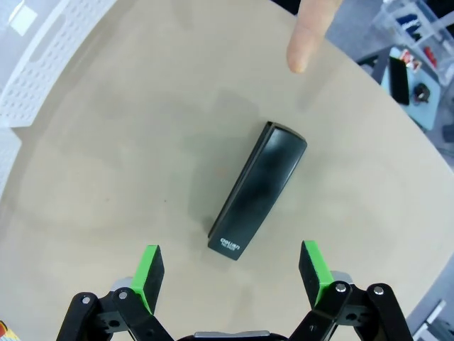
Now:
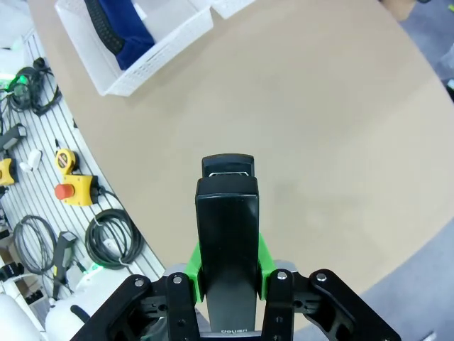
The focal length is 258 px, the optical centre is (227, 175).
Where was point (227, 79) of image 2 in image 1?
[55, 217]
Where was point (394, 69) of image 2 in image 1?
[302, 113]
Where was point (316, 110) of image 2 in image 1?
[179, 235]
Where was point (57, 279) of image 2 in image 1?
out of view
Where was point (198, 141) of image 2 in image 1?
[62, 299]
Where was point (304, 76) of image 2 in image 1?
[146, 185]
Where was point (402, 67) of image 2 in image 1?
[317, 101]
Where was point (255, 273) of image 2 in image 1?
on the gripper
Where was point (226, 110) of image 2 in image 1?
[70, 260]
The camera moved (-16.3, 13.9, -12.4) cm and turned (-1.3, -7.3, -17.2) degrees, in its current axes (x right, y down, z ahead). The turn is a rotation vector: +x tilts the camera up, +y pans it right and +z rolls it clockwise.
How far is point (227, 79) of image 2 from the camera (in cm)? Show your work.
Match in image 1: (55, 217)
Lens distortion: too large to triangulate
Estimated depth ≈ 38.7 cm
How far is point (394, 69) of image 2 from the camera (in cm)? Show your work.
Match in image 1: (302, 113)
Lens distortion: too large to triangulate
Estimated depth ≈ 33.6 cm
